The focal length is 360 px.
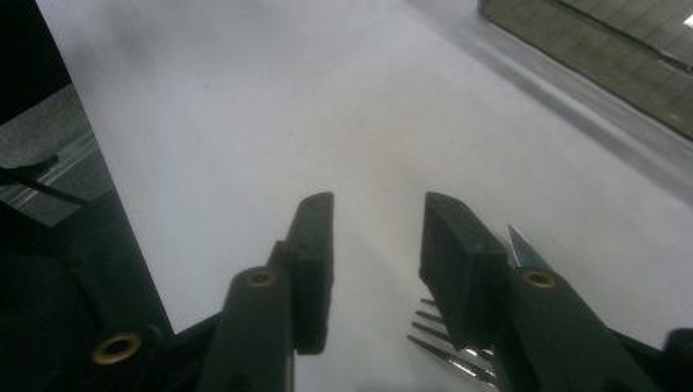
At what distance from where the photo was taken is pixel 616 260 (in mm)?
143

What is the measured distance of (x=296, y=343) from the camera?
0.074 meters

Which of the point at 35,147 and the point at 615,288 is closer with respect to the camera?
the point at 615,288

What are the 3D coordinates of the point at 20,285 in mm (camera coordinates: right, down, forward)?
(-228, 63, 248)

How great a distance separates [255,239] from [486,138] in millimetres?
127

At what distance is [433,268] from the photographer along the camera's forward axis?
0.092 metres

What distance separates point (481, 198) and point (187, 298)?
6.04 inches

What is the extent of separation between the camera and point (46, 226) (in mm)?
390

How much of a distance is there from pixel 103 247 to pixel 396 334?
253 mm

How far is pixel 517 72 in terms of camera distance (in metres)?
0.186

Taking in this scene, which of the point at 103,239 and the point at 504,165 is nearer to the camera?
the point at 504,165

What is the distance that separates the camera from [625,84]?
0.158m

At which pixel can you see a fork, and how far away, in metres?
[460,363], 0.141 metres

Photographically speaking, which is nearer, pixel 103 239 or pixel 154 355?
pixel 154 355

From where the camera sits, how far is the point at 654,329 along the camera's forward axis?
5.20 inches

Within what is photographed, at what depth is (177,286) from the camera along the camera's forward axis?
18.4cm

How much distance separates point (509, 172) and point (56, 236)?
0.399 m

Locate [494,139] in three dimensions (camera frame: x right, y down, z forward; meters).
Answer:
(0.073, -0.028, 0.175)
